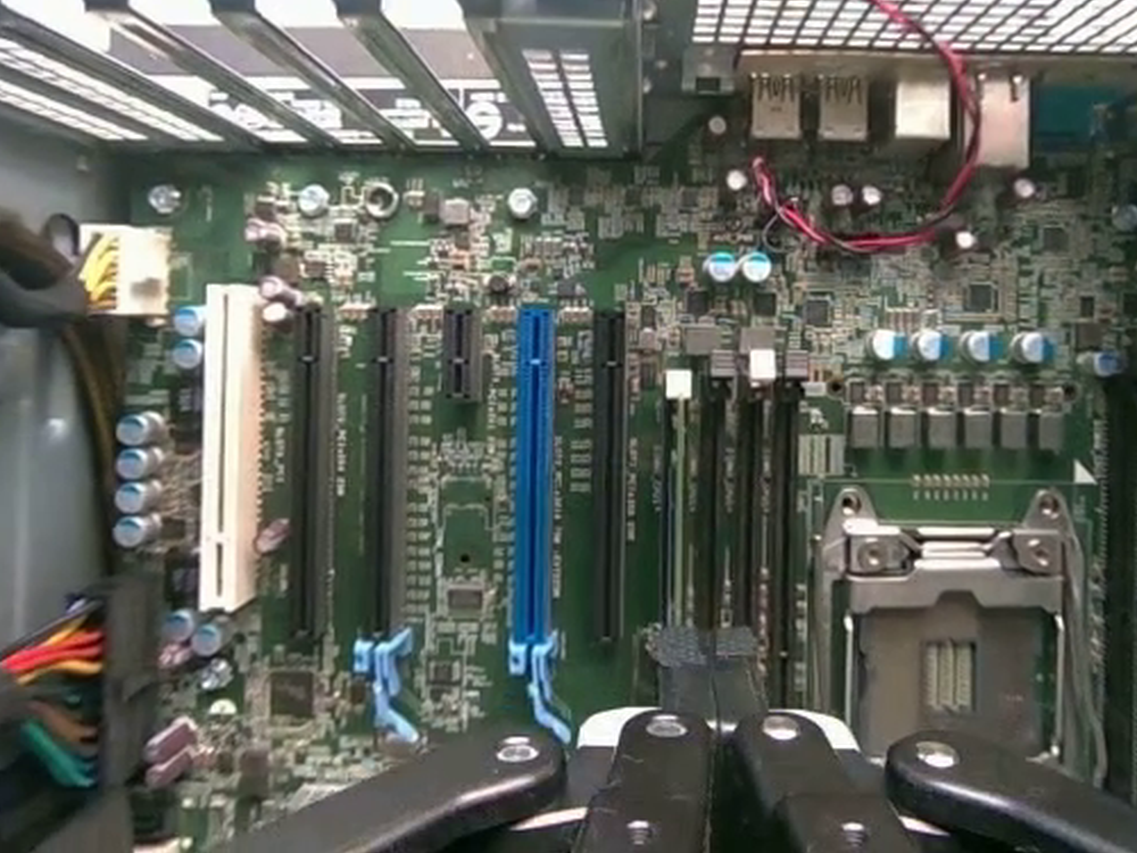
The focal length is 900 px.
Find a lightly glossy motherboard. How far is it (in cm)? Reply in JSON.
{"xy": [517, 417], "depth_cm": 25.1}
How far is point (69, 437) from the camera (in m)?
0.238
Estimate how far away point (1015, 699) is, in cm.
24.9
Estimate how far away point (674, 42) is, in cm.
21.5
